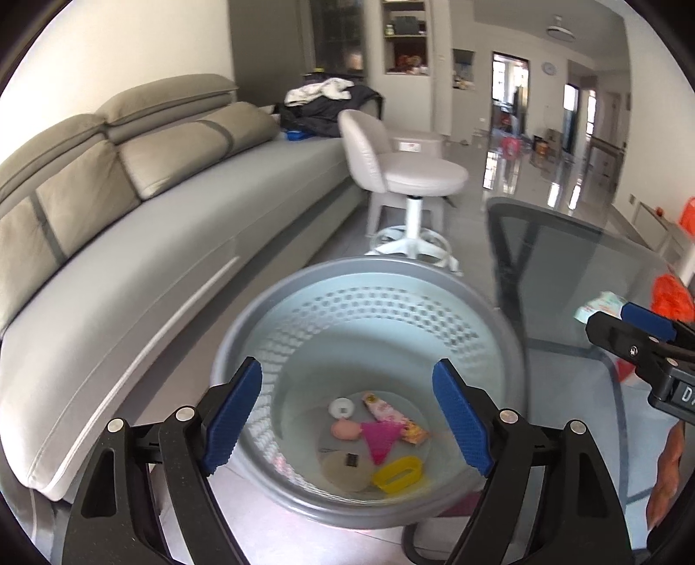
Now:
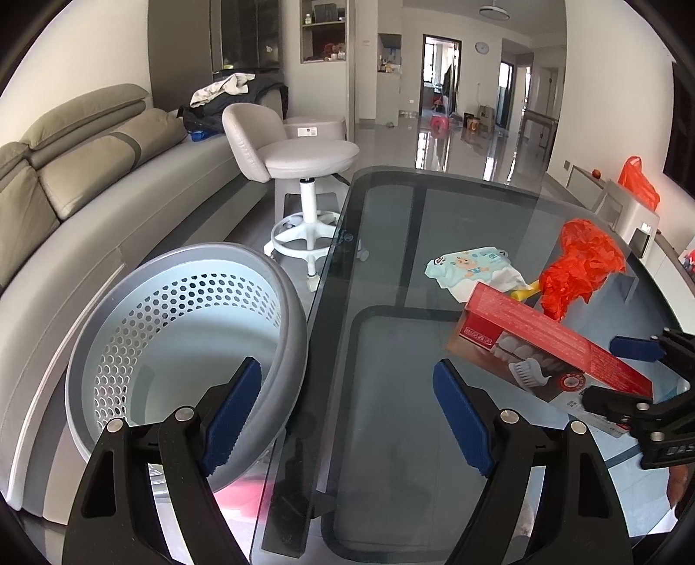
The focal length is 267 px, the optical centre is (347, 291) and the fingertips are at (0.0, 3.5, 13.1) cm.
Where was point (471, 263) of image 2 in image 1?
[609, 309]
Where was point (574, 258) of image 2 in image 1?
[664, 307]
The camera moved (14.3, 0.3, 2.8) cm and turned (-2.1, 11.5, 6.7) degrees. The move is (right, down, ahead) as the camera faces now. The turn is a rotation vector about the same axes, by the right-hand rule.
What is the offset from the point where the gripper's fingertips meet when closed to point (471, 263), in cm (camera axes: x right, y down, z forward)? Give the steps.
Match in image 1: (609, 309)
Lens distortion: too large to triangulate
Depth by eye ~ 23.5 cm
Right of the camera ~ 11.9 cm
Down from the camera ~ -2.7 cm
From the fingertips = (right, down, depth) - fingertips = (11.9, -2.7, 23.5) - (0.0, 3.5, 13.1) = (11.9, -6.2, 10.4) cm
Would closing now pinch that exact spot? no
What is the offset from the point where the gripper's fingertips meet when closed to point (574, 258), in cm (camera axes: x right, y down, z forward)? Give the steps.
Match in image 1: (664, 307)
Lens distortion: too large to triangulate
Depth by eye ~ 20.8 cm
Right of the camera ~ 24.5 cm
Down from the camera ~ -3.6 cm
From the fingertips = (right, down, depth) - fingertips = (24.5, -3.6, 20.8) - (0.0, 3.5, 13.1) = (24.5, -7.1, 7.7) cm
Would closing now pinch that exact spot? no
